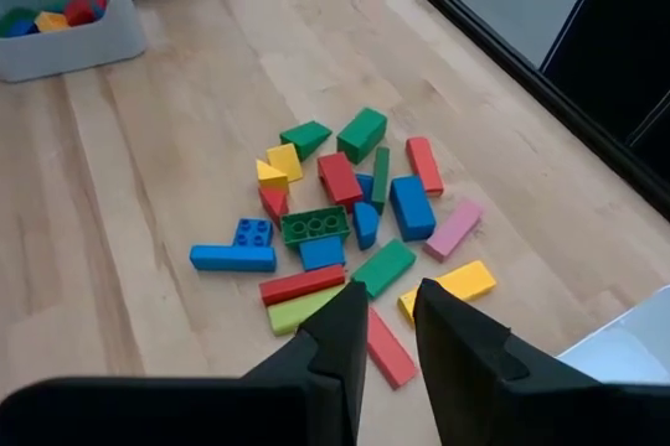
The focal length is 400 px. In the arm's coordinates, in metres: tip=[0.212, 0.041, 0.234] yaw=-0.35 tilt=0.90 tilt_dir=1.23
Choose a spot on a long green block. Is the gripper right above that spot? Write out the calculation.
Long green block: at (287, 314)
Going straight down, the gripper lands at: (374, 406)
Gap right in the image ~ -0.075 m
Gap up in the image ~ 0.073 m
Image right, in the arm's axes = (cos(yaw), sin(yaw)) = (cos(-0.35), sin(-0.35)) = (0.939, -0.343)
Image up, in the arm's axes = (-sin(yaw), cos(yaw)) = (0.343, 0.939)
Move = gap right * image right + gap up * image up = -0.075 * (0.939, -0.343) + 0.073 * (0.343, 0.939) = (-0.045, 0.094) m
Target = tip + move = (0.212, 0.041) + (-0.045, 0.094) = (0.167, 0.135) m
Distance to move = sqrt((-0.045)**2 + 0.094**2) = 0.104 m
Lined up (within 0.02 m)? 0.104 >= 0.02, so no
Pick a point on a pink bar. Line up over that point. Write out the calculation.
Pink bar: at (452, 231)
Going straight down, the gripper lands at: (374, 406)
Gap right in the image ~ 0.081 m
Gap up in the image ~ 0.161 m
Image right, in the arm's axes = (cos(yaw), sin(yaw)) = (cos(-0.35), sin(-0.35)) = (0.939, -0.343)
Image up, in the arm's axes = (-sin(yaw), cos(yaw)) = (0.343, 0.939)
Move = gap right * image right + gap up * image up = 0.081 * (0.939, -0.343) + 0.161 * (0.343, 0.939) = (0.131, 0.123) m
Target = tip + move = (0.212, 0.041) + (0.131, 0.123) = (0.343, 0.164) m
Distance to move = sqrt(0.131**2 + 0.123**2) = 0.180 m
Lined up to begin with (within 0.02 m)? 0.180 >= 0.02, so no
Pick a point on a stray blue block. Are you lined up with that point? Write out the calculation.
Stray blue block: at (413, 212)
Going straight down, the gripper lands at: (374, 406)
Gap right in the image ~ 0.041 m
Gap up in the image ~ 0.173 m
Image right, in the arm's axes = (cos(yaw), sin(yaw)) = (cos(-0.35), sin(-0.35)) = (0.939, -0.343)
Image up, in the arm's axes = (-sin(yaw), cos(yaw)) = (0.343, 0.939)
Move = gap right * image right + gap up * image up = 0.041 * (0.939, -0.343) + 0.173 * (0.343, 0.939) = (0.098, 0.148) m
Target = tip + move = (0.212, 0.041) + (0.098, 0.148) = (0.310, 0.189) m
Distance to move = sqrt(0.098**2 + 0.148**2) = 0.178 m
Lined up (within 0.02 m)? 0.178 >= 0.02, so no
